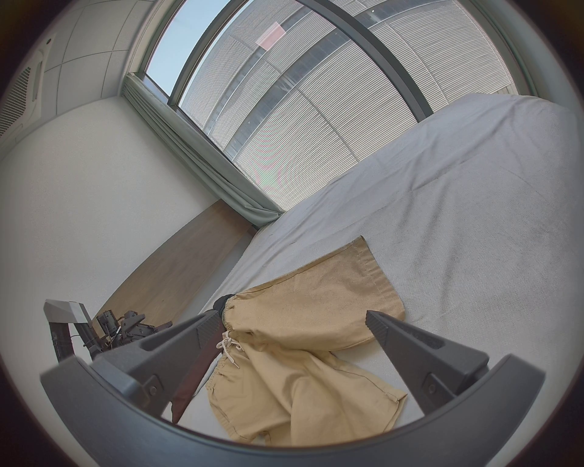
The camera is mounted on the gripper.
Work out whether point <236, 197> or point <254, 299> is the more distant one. point <236, 197>
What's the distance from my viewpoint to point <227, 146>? around 1.24 m
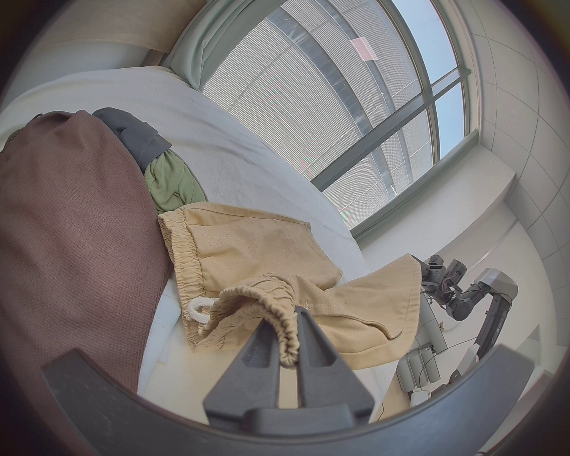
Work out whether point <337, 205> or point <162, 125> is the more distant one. point <337, 205>
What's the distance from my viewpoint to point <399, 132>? around 1.19 m
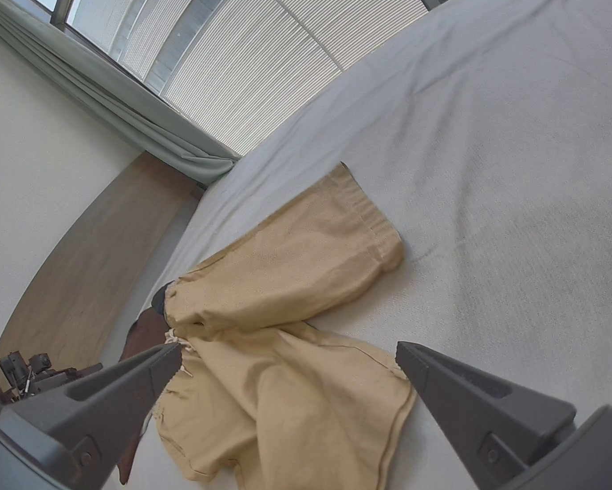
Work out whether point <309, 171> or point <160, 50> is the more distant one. point <160, 50>
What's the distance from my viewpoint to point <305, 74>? around 0.96 m
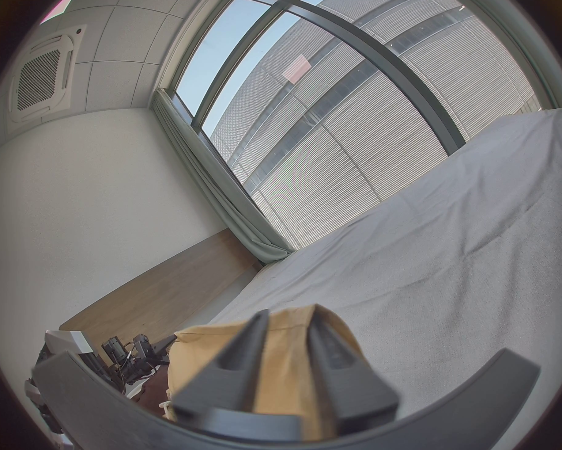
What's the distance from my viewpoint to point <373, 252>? around 0.41 m
